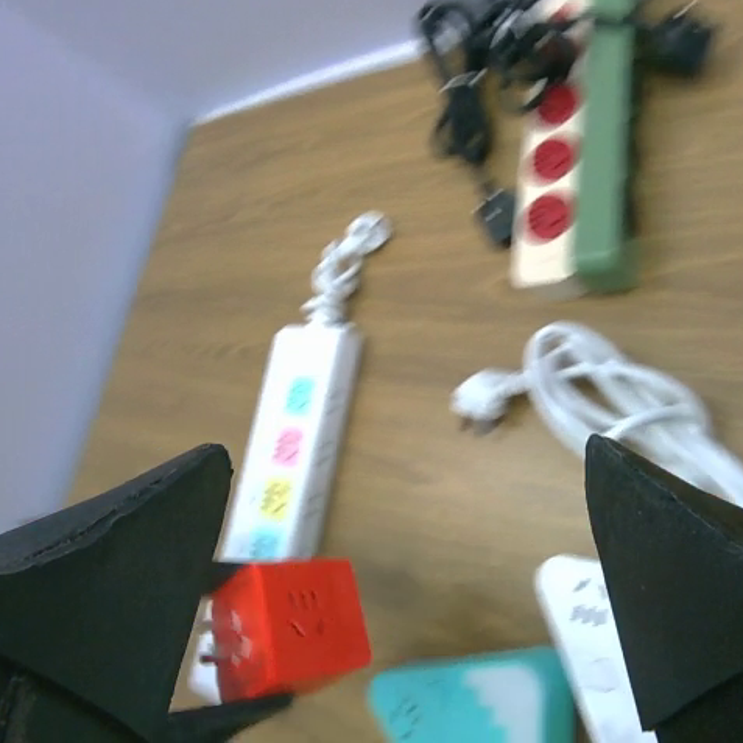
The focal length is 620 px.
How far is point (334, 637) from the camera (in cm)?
30.9
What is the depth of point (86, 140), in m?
0.782
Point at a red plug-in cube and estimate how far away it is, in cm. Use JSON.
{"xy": [290, 633], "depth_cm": 29.5}
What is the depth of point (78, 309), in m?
0.793
